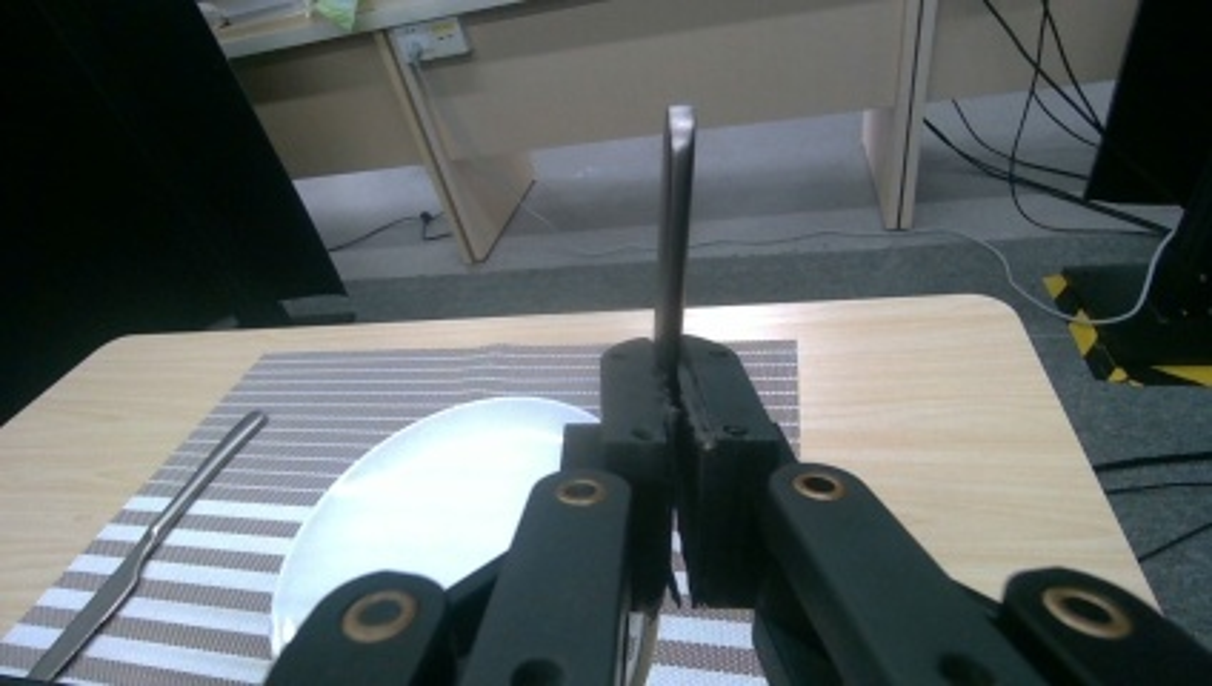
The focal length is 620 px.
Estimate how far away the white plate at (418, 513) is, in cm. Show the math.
True size ≈ 18.9 cm
Edges: (273, 609), (573, 410)
Size in the image = √((573 − 273)² + (609 − 410)²) = 360 px
Distance from the camera = focal length × true size ÷ size in the image = 620 × 18.9 ÷ 360 = 32.5 cm
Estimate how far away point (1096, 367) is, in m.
1.144
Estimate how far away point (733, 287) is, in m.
1.566
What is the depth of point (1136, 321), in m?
1.160
